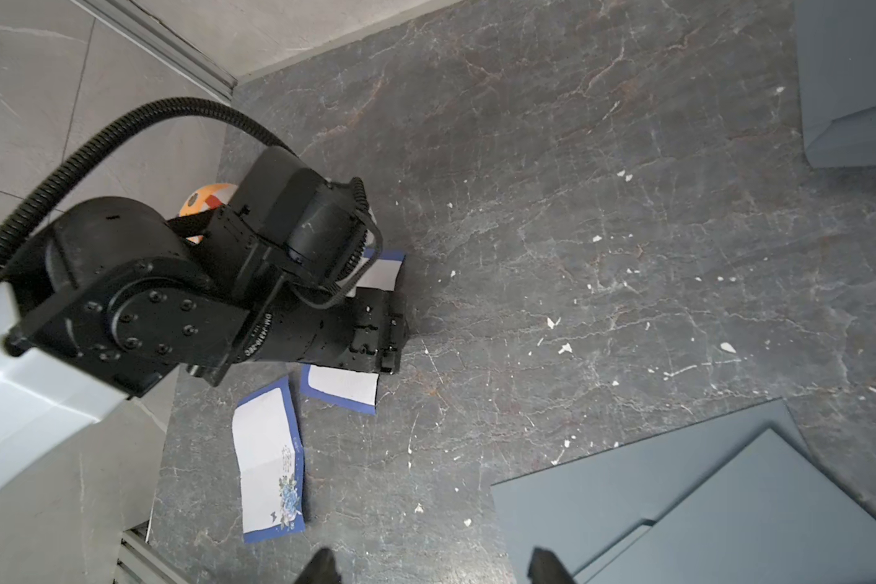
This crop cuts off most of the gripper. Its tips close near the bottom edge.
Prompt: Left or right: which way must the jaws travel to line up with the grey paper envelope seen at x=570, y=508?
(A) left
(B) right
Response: B

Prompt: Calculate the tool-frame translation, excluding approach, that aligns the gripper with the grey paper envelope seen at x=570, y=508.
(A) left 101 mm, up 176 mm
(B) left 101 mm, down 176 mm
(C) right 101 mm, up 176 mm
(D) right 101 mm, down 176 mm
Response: D

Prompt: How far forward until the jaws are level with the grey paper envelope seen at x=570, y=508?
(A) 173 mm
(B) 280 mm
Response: A

